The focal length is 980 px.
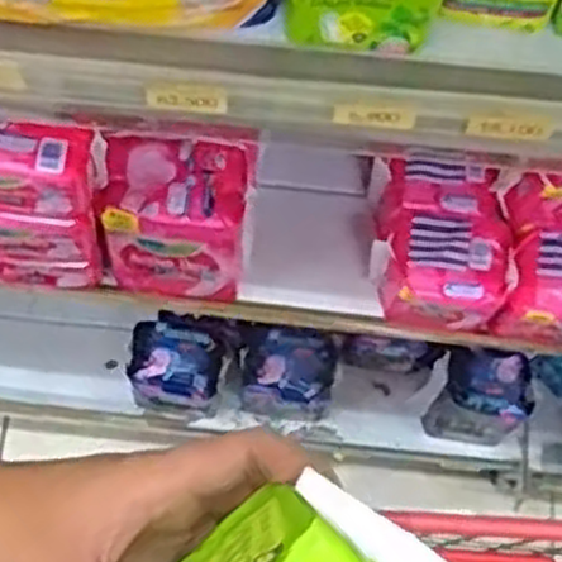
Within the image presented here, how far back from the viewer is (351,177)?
41.65 inches

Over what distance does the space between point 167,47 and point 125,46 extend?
0.090 feet

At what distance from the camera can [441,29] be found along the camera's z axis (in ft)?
2.179

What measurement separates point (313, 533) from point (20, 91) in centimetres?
44.3

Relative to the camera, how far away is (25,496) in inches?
13.06

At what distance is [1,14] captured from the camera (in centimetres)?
63.6

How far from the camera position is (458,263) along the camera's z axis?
91.5 centimetres

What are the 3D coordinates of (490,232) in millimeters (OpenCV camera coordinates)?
(193, -45, 930)

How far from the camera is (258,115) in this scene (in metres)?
0.643

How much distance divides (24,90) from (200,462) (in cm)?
37.5

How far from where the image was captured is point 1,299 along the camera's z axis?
4.572 ft

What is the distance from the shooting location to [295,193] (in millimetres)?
1059

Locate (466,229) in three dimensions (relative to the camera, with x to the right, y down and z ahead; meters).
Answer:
(0.171, -0.047, 0.929)

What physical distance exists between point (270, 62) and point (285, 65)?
0.010 meters

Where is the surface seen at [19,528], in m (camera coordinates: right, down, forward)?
(-0.089, 0.084, 0.326)

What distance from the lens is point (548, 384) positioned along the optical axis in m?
1.400
